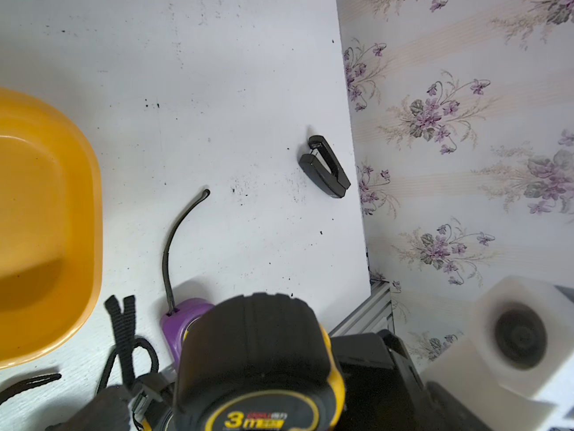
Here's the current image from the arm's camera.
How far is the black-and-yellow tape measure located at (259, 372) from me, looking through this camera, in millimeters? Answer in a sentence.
It's roughly 91 mm from the lens.
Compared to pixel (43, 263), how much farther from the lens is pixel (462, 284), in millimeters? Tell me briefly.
About 336 mm further away.
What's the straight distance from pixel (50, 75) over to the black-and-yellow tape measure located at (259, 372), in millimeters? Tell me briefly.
Straight line: 290 mm.
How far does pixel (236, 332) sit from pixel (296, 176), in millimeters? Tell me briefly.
369 mm
